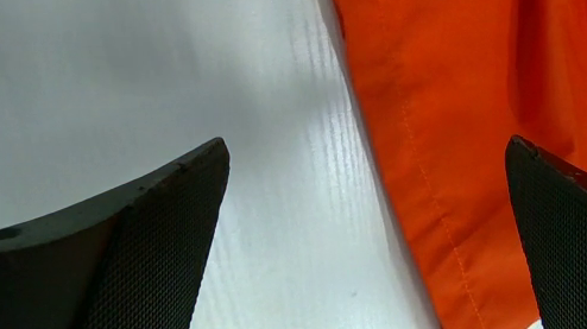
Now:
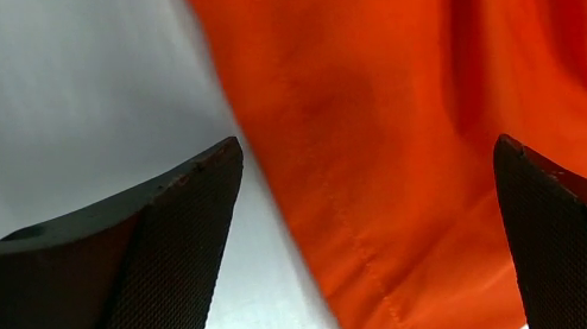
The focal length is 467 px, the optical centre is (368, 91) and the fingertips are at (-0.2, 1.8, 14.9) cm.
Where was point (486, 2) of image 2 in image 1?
[549, 15]
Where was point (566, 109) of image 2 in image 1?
out of view
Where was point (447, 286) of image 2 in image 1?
[506, 247]
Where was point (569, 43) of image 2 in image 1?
out of view
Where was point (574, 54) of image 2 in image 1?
out of view
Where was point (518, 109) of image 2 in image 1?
[571, 108]
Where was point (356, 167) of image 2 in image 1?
[438, 139]
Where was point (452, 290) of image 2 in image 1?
[509, 251]
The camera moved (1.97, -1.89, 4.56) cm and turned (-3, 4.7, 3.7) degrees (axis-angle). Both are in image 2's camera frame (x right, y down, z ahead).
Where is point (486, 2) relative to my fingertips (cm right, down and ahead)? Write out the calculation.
Same point in image 1: (549, 15)
Lens distortion: small
With the camera's turn undone = (549, 15) rotated by (3, -4.7, -3.7) degrees = (502, -18)
Shift in y = -18 - 2 = -20 px
Pixels from centre = -18 - 91 = -109 px
Depth = (focal length · move down - pixels from centre · move ahead) / shift = (467 · (-1.89) - (-109) · 4.56) / (-20) = (-882.63 - (-497.04)) / (-20) = -385.59 / (-20) = 19.3 cm
Right of the camera = (x - centre x) · depth / focal length = (486 - 368) · 19.3 / 467 = 4.9 cm
Down from the camera = (y - centre y) · depth / focal length = (2 - 91) · 19.3 / 467 = -3.7 cm
From the fingertips = (right, down, depth) - fingertips = (4.9, -3.7, 19.3) - (-0.2, 1.8, 14.9) = (5.1, -5.5, 4.4) cm
Would closing now pinch that exact spot? no
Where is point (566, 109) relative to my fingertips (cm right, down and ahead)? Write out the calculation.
Same point in image 1: out of view, so can't triangulate
Depth by eye ≈ 23.5 cm
Right of the camera = (x - centre x) · depth / focal length = (566 - 368) · 23.5 / 467 = 10.0 cm
Down from the camera = (y - centre y) · depth / focal length = (109 - 91) · 23.5 / 467 = 0.9 cm
From the fingertips = (right, down, depth) - fingertips = (10.0, 0.9, 23.5) - (-0.2, 1.8, 14.9) = (10.2, -0.9, 8.6) cm
Would closing now pinch that exact spot? no
